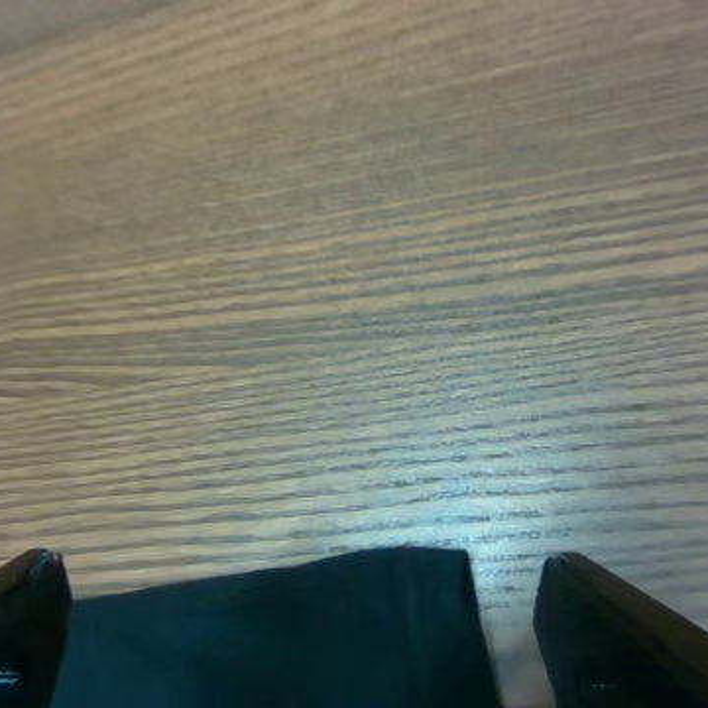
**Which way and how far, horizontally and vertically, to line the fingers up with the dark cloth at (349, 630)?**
Move 1.1 cm to the right and 5.4 cm down to align with the dark cloth.

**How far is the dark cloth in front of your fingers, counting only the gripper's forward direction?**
Approximately 4.0 cm.

